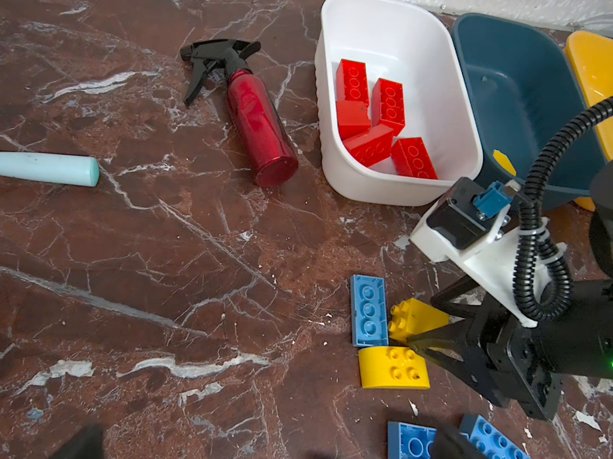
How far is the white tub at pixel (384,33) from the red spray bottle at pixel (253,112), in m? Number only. 0.238
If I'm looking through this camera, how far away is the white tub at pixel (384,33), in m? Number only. 0.441
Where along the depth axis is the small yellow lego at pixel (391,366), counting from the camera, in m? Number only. 0.303
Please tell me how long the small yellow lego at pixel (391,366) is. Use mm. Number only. 59
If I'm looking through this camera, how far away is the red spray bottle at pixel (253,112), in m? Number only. 0.339
